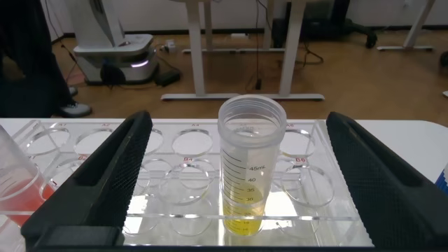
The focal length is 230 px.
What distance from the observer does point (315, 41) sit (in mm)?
2594

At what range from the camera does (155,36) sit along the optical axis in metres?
2.956

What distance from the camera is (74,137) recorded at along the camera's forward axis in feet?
0.574

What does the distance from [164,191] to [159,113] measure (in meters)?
1.420

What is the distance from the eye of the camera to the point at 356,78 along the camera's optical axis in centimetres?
187.9

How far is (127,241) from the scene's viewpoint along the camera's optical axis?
6.97 inches

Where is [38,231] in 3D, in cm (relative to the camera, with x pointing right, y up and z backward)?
(-6.0, -3.4, -7.4)

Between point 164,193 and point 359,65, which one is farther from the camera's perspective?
point 359,65

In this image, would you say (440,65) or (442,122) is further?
(440,65)

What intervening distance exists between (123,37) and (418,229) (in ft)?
7.346

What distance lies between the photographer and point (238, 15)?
2882 millimetres

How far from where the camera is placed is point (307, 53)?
2.322m

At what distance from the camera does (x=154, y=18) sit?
2.892 meters

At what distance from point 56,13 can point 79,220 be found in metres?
3.749

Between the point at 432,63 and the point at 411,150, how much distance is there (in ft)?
8.465

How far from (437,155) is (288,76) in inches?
52.91

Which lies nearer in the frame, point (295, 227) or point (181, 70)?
point (295, 227)

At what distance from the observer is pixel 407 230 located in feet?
0.251

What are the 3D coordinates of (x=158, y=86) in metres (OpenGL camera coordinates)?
(-0.516, 0.334, -1.845)

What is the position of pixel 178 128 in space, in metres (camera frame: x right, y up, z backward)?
(-0.033, 0.000, -0.176)

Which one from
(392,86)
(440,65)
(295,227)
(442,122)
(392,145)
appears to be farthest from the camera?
(440,65)

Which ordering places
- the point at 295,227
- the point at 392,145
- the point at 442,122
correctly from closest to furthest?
the point at 295,227, the point at 392,145, the point at 442,122

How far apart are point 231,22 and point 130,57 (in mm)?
1622
